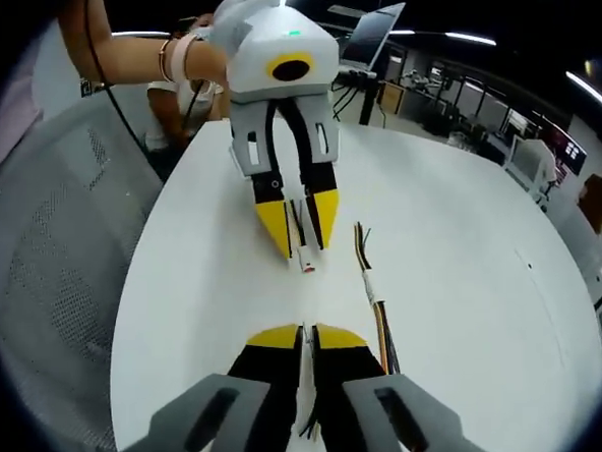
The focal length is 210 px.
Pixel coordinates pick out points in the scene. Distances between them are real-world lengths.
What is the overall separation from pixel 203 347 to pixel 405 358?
0.513ft

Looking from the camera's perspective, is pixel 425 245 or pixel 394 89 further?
pixel 394 89

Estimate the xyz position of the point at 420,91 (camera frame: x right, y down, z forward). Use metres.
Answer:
(2.674, -3.040, 3.541)

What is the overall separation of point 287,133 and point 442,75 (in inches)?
202.26

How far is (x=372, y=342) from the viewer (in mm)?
144

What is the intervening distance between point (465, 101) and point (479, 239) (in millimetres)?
5032

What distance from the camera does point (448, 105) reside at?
325.3 centimetres

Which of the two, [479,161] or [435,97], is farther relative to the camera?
[435,97]

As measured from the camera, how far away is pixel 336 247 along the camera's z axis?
21.0 centimetres

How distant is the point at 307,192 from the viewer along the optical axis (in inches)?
6.72

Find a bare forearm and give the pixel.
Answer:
(138, 54)

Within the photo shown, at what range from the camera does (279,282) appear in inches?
6.94

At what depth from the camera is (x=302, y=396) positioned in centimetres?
11.2

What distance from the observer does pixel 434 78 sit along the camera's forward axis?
3.185m

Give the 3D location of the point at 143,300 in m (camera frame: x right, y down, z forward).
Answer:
(-0.138, 0.065, 0.142)

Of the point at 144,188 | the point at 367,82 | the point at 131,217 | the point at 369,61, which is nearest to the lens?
the point at 131,217

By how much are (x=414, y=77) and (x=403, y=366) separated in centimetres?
548.1

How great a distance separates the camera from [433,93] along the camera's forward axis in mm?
3359
